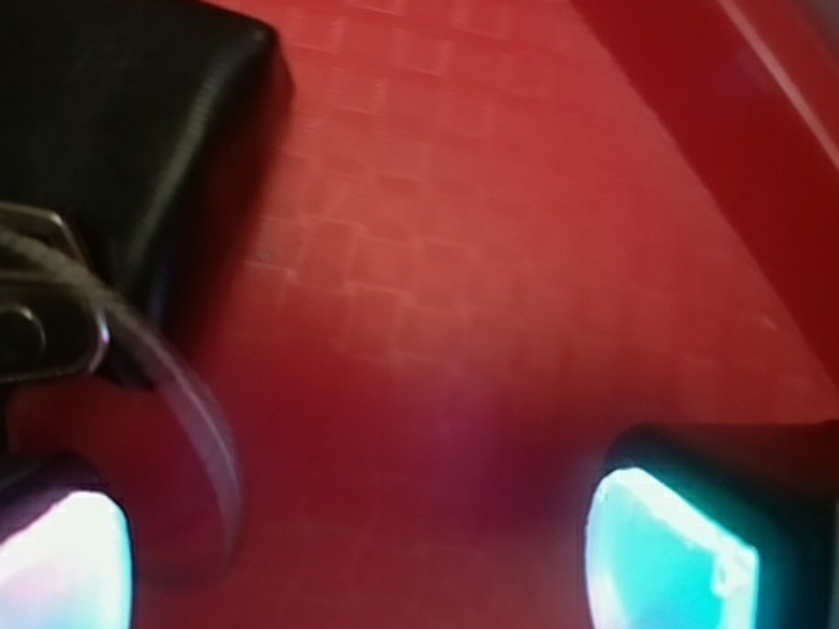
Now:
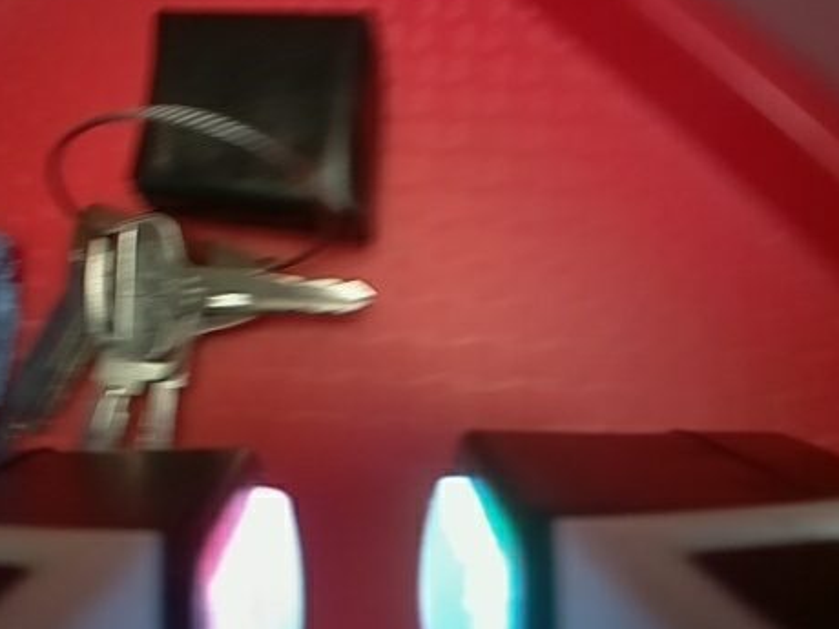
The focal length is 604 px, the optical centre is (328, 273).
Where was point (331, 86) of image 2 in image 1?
moved
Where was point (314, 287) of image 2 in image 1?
moved
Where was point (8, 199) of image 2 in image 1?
out of view
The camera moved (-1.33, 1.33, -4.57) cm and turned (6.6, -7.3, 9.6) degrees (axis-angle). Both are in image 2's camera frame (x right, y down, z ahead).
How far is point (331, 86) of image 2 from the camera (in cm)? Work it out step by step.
Same point in image 1: it moved, so can't triangulate
Depth by eye ≈ 12.3 cm
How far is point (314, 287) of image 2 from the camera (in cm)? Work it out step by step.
Same point in image 1: it moved, so can't triangulate
Depth by eye ≈ 12.6 cm
